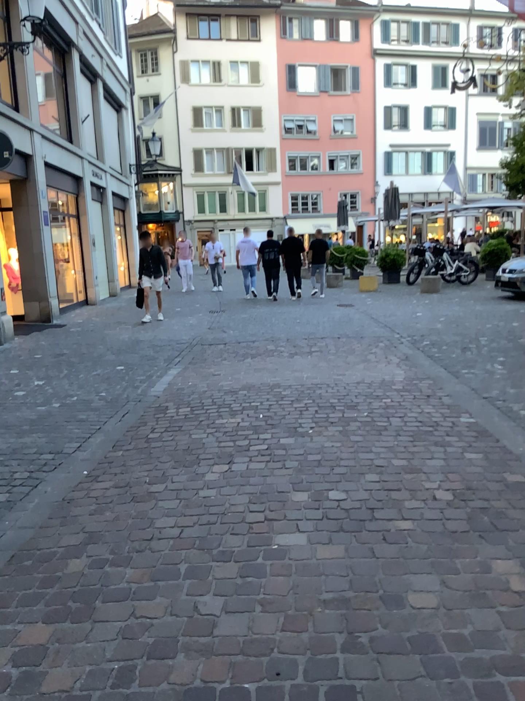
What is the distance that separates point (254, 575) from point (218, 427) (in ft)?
6.84

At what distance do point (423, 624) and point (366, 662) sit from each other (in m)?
0.27

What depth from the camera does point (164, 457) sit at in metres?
3.74

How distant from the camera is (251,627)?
195cm

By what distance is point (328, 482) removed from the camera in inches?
124

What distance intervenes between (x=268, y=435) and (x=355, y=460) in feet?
2.56

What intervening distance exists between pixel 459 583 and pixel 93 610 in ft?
4.41

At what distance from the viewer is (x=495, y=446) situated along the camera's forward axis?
11.9 ft

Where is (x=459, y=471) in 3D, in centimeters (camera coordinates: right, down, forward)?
(110, 71, 322)

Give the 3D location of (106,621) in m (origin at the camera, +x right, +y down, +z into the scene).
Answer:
(-0.54, 0.98, 2.04)

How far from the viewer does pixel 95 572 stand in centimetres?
237

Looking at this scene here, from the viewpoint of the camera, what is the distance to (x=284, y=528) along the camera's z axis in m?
2.63

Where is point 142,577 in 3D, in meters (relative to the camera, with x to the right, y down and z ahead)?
(-0.47, 0.93, 2.30)

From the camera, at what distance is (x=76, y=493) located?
3260mm

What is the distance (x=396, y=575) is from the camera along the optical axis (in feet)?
7.23

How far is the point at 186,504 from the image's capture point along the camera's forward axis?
9.80 ft
